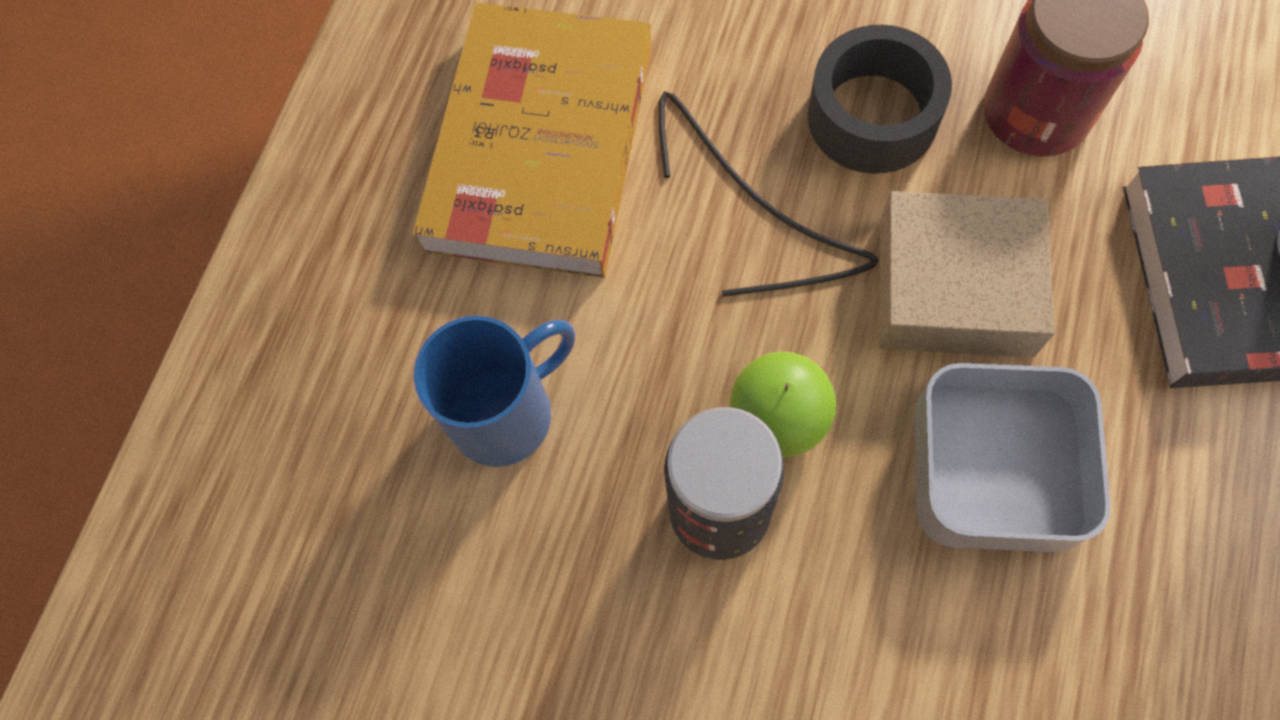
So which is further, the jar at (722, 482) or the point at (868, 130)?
the point at (868, 130)
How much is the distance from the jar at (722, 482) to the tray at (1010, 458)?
around 250 millimeters
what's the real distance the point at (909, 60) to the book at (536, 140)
around 293 millimeters
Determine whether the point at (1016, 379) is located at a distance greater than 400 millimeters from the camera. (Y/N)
Y
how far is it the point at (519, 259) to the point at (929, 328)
around 305 millimeters
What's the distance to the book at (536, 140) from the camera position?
around 818 millimeters
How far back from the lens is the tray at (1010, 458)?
around 746 millimeters
